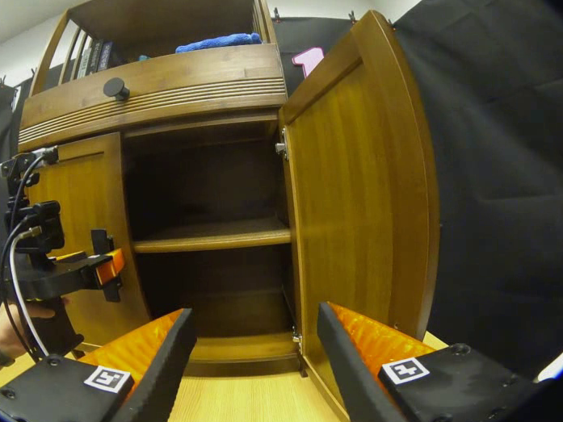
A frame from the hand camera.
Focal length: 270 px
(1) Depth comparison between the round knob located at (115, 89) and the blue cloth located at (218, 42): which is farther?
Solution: the blue cloth
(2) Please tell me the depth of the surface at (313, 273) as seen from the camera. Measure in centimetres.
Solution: ~34.2 cm
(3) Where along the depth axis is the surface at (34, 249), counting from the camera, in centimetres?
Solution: ~19.4 cm
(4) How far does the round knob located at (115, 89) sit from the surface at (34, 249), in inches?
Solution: ~12.6 in
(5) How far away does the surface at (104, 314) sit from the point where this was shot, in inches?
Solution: ~15.2 in
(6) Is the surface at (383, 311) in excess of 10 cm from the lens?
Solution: yes
